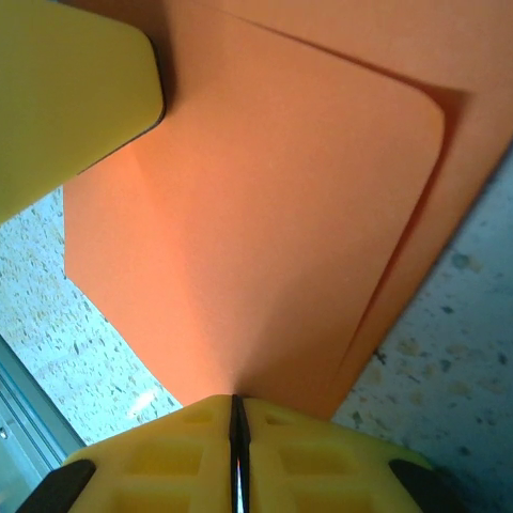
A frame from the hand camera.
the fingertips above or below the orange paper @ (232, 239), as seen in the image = below
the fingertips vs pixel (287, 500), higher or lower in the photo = higher
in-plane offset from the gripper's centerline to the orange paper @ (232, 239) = left: 0 cm; up: 4 cm
